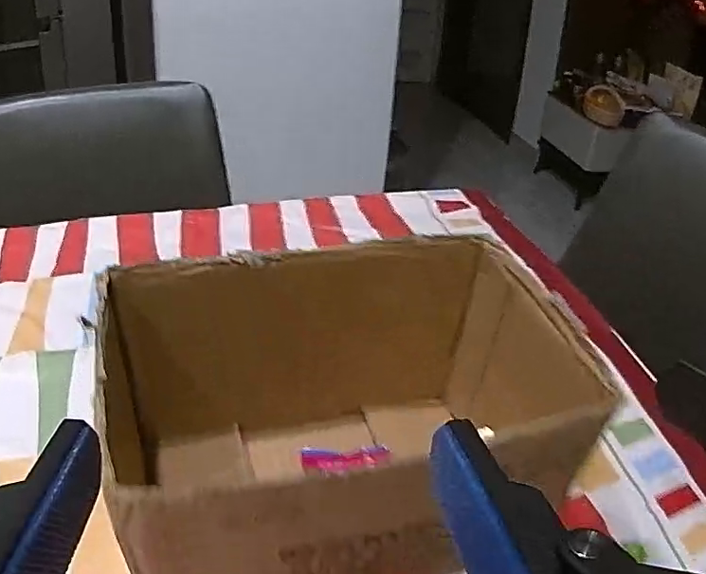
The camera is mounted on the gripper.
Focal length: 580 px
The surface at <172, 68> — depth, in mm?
1243 mm
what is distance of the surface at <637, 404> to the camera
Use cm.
45.9 cm
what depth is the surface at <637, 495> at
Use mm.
382 mm
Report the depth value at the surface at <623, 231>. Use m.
0.831 m
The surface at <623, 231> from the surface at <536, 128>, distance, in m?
1.992 m
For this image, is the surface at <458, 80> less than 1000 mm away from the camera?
No
